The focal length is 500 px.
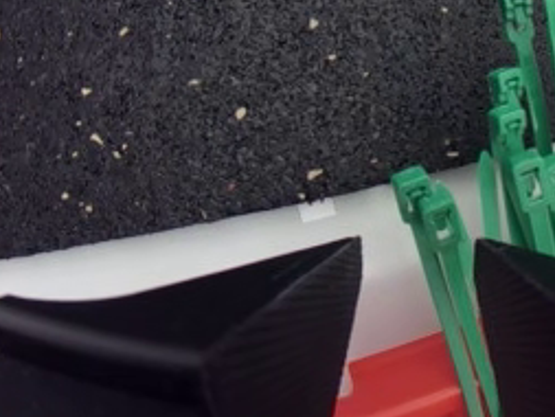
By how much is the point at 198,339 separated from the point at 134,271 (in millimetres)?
163

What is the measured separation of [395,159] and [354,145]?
0.02 meters

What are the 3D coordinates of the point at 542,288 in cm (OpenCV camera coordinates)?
(3.9, 1.3, 6.7)

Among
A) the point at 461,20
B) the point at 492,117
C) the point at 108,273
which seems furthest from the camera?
the point at 108,273

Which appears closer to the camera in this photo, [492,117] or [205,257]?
[492,117]

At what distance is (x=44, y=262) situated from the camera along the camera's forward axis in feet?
0.69

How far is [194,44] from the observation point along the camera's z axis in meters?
0.20

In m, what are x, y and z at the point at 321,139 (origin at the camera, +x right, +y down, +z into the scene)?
(0.017, -0.027, 0.194)

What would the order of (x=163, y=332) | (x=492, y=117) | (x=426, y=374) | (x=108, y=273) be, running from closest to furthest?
(x=163, y=332) < (x=492, y=117) < (x=426, y=374) < (x=108, y=273)

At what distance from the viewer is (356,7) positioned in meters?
0.19

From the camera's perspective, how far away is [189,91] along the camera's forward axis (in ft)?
0.64

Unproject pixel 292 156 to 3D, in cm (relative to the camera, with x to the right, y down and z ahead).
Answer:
(0.6, -2.0, 19.5)

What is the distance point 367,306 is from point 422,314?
0.02 m

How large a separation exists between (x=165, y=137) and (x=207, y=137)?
0.02 metres

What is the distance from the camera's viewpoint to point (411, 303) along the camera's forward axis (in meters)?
0.20

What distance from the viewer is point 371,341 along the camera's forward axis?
20.7 cm

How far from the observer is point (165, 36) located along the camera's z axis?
19.5 centimetres

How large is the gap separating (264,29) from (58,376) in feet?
0.55

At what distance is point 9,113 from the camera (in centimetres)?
20.2

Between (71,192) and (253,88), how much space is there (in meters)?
0.09

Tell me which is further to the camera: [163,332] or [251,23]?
[251,23]

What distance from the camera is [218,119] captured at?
196mm

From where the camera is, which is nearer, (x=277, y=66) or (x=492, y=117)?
(x=492, y=117)
